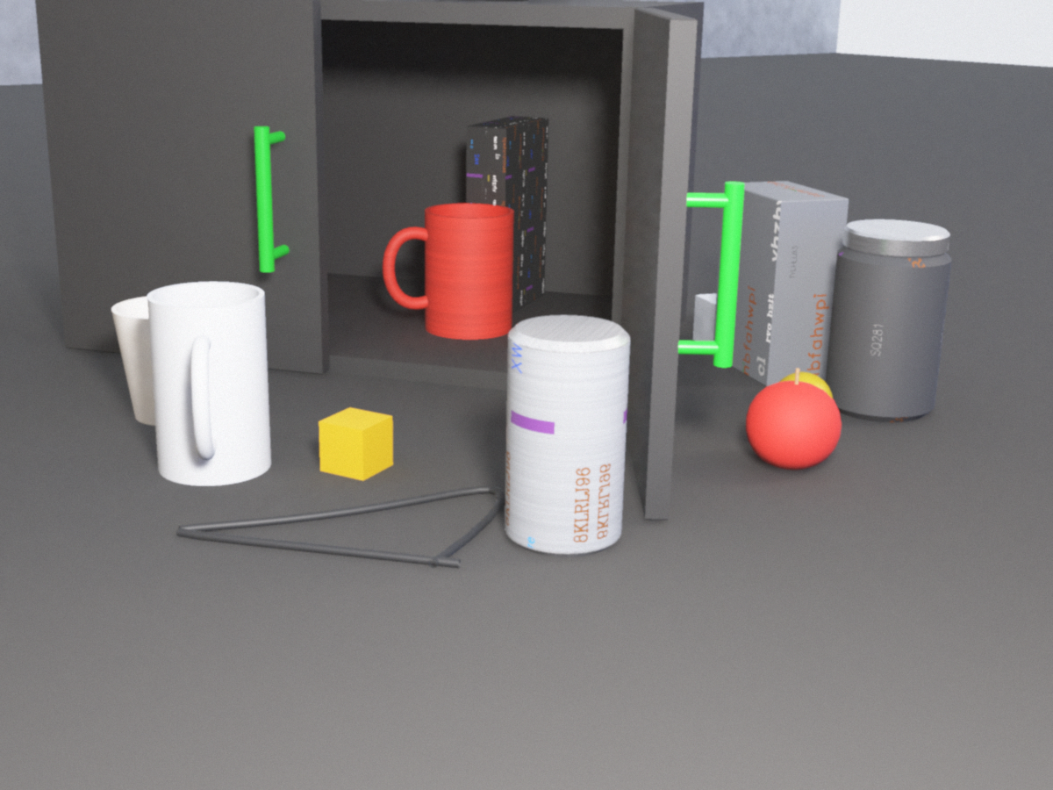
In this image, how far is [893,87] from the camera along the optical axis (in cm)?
404.3

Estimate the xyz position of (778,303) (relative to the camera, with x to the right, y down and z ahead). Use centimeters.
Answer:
(19.4, -7.1, 102.4)

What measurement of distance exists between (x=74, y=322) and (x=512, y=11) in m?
0.45

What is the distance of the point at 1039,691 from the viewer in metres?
0.60

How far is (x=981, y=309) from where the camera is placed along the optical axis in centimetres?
130.6

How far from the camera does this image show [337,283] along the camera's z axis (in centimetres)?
129.5

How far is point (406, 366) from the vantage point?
3.403 feet

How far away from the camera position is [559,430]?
70.4 centimetres

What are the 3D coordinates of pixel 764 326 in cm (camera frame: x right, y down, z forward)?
(18.6, -5.3, 103.7)

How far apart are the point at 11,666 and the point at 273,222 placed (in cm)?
48.6

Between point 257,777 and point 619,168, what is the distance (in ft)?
1.81

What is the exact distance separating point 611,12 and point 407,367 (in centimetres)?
30.9

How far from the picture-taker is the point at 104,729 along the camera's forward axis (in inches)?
21.88

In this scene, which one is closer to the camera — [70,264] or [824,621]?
[824,621]

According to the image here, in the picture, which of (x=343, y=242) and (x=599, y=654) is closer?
(x=599, y=654)

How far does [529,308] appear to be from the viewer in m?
1.21
